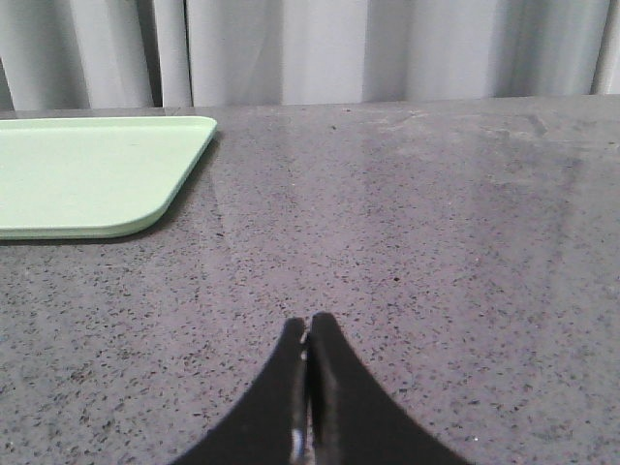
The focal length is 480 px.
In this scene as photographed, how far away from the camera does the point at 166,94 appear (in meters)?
0.647

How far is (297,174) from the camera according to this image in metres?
0.418

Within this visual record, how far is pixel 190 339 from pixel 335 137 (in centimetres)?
32.6

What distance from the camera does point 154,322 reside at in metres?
0.246

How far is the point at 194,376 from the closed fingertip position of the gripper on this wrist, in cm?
11.5

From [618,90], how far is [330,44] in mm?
377

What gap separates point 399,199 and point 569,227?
115 mm

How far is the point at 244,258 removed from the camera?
0.975 ft

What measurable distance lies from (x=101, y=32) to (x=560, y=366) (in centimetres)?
62.4

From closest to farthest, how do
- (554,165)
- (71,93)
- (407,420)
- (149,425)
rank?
(407,420), (149,425), (554,165), (71,93)

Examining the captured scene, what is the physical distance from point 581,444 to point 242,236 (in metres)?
0.216

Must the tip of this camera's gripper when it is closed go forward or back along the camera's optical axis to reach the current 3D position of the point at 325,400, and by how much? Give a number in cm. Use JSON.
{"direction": "back", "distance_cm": 4.0}

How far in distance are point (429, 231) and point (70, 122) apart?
437mm

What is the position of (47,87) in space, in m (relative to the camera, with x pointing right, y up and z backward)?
(-0.357, 0.184, -0.664)

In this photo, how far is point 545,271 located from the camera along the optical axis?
0.274 m

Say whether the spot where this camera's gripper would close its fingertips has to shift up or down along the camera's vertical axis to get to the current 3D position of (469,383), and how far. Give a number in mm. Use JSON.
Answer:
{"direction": "down", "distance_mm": 37}

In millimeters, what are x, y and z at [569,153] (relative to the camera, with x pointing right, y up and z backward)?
(239, 62, -439)

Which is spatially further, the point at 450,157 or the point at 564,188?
the point at 450,157

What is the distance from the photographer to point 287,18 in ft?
1.997

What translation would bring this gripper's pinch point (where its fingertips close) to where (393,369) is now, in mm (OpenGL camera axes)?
(35, -34, -95)

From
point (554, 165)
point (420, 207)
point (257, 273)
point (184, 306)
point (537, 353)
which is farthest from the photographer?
point (554, 165)

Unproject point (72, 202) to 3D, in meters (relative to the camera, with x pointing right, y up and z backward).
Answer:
(-0.180, 0.014, -0.369)

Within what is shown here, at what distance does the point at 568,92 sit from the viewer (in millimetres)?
635

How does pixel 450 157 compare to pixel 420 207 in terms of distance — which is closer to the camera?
pixel 420 207

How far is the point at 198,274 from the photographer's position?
0.282 meters

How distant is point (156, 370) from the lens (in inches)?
8.51

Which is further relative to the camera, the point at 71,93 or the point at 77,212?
the point at 71,93
